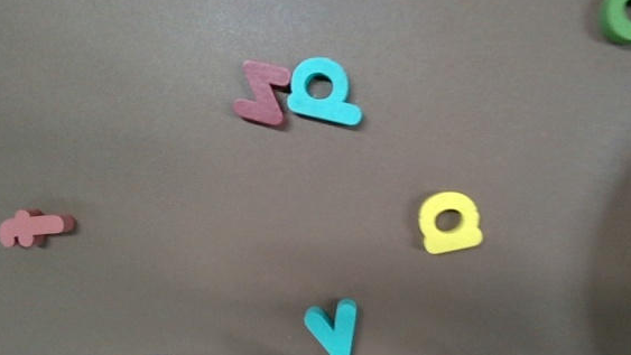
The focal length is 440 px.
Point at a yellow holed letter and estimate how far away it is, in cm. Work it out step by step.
Pixel: (438, 241)
Opposite edges: (419, 227), (478, 215)
Size in the image = sqrt((478 - 419)^2 + (227 - 215)^2) = 60 px
Physical size: about 2.5 cm
Depth = focal length * physical size / size in the image = 440 * 2.5 / 60 = 18.3 cm
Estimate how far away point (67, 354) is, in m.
0.215
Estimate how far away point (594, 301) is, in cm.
18.6
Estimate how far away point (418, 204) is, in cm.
18.9
